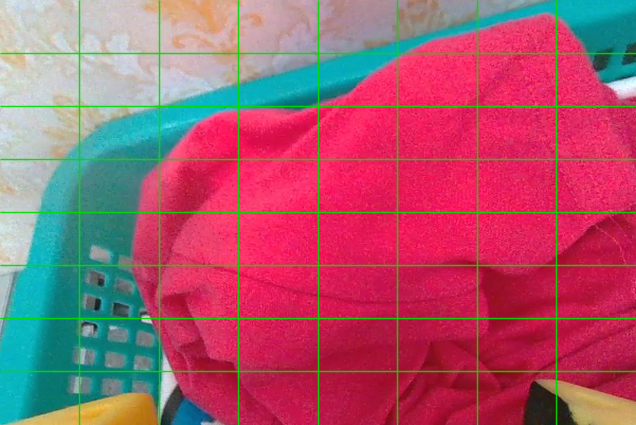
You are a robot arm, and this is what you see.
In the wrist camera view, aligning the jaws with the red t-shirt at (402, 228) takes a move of 0.018 meters right and 0.025 meters up.
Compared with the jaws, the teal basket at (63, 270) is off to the left.
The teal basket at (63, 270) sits 0.159 meters from the camera.
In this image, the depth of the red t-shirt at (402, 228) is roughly 0.121 meters.
